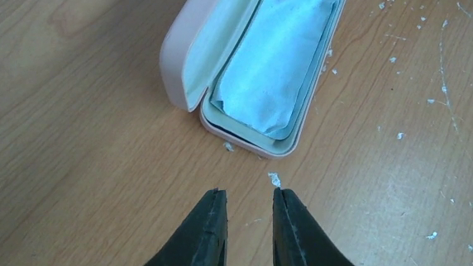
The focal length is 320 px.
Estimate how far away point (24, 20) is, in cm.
21.7
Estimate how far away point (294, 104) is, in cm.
23.0
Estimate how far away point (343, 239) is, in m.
0.212
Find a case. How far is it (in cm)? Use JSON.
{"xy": [204, 35], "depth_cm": 16.0}
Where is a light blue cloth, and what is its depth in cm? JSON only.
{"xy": [261, 87], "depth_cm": 23.3}
